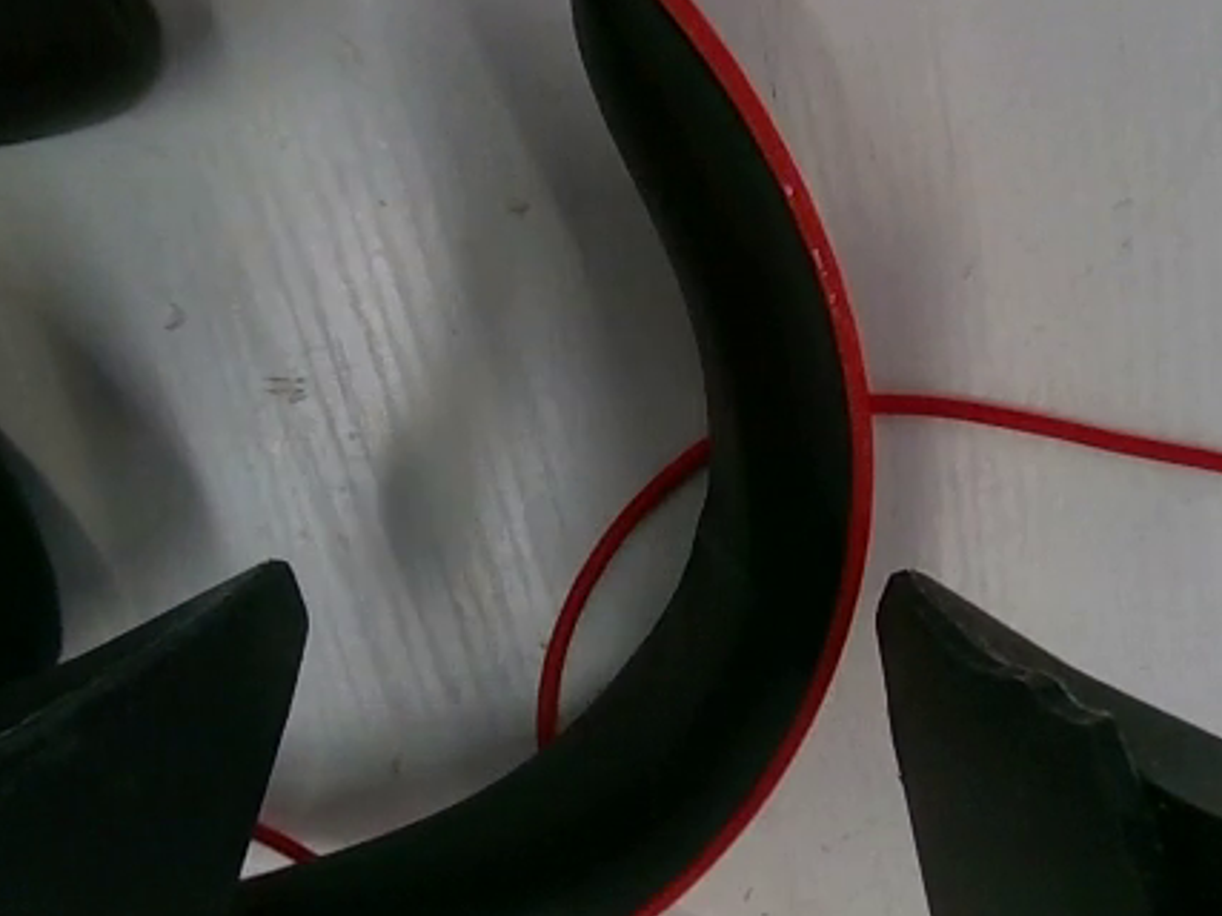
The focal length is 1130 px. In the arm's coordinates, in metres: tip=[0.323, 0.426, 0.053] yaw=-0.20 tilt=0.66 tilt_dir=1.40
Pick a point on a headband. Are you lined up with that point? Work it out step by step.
Headband: at (765, 425)
Spot straight below the gripper: (600, 532)
Offset right in the image ≈ 0.023 m
Offset up in the image ≈ 0.023 m
Image right, in the arm's axes = (cos(yaw), sin(yaw)) = (cos(-0.20), sin(-0.20)) = (0.980, -0.199)
Image up, in the arm's axes = (-sin(yaw), cos(yaw)) = (0.199, 0.980)
Move = offset right × image right + offset up × image up = 0.023 × (0.980, -0.199) + 0.023 × (0.199, 0.980) = (0.027, 0.018) m
New position = tip + move = (0.323, 0.426) + (0.027, 0.018) = (0.350, 0.444) m
Length of the move = √(0.027² + 0.018²) = 0.032 m
Lined up (within 0.02 m)? 0.032 ≥ 0.02, so no
